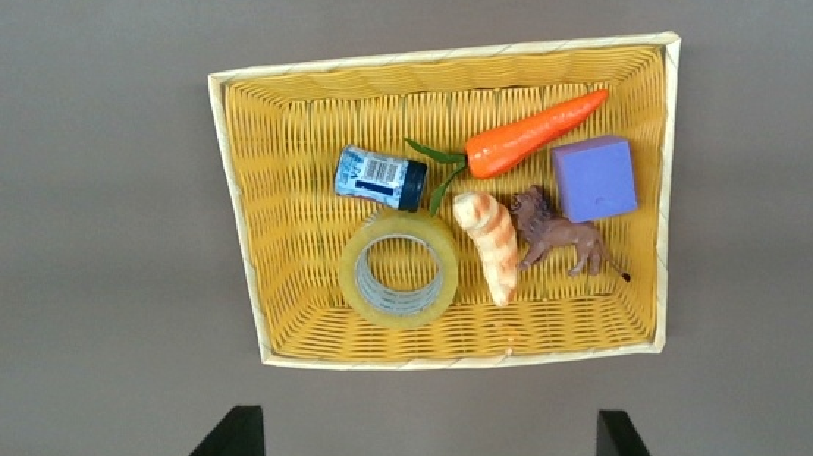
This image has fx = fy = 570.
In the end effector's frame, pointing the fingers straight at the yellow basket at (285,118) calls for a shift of 0.161m to the left and 0.108m up.
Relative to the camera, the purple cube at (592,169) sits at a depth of 0.483m.
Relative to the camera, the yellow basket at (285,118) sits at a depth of 0.530m.
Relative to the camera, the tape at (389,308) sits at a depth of 0.542m.
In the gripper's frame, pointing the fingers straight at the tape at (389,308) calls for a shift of 0.065m to the left and 0.072m down.
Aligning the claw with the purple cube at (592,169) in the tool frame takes 0.115m to the right and 0.062m up.
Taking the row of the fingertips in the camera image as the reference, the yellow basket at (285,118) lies above it.
